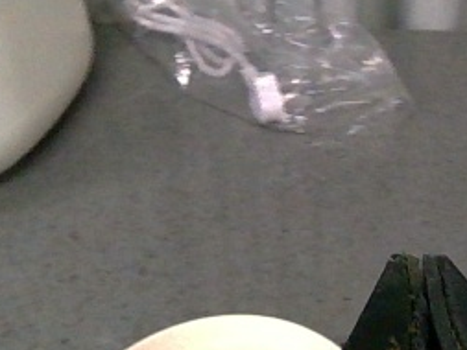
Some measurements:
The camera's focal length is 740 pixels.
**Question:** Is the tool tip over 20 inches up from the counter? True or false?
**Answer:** False.

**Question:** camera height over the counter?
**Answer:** The camera is at 10.9 inches.

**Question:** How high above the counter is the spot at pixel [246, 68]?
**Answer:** Its height is 1.0 inches.

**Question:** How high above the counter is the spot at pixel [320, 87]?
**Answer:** It's 1.0 inches up.

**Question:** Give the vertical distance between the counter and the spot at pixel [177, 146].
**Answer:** Its height is 0.0 inches.

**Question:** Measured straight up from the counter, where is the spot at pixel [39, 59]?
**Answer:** Its height is 2.8 inches.

